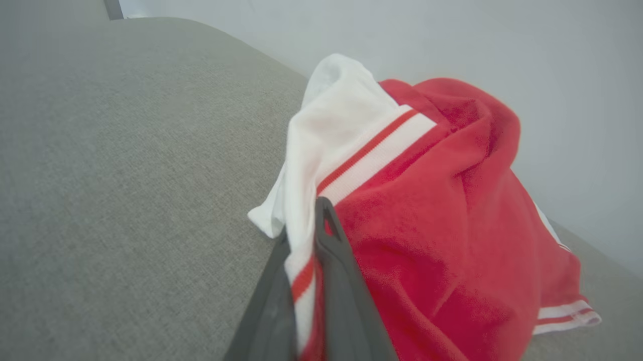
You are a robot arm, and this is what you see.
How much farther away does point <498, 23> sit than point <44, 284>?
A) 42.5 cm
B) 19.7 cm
B)
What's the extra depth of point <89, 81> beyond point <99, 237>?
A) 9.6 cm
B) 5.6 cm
B)
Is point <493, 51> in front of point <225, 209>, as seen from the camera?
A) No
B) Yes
A)
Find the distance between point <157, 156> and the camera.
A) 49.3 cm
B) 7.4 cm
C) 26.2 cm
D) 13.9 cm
D)
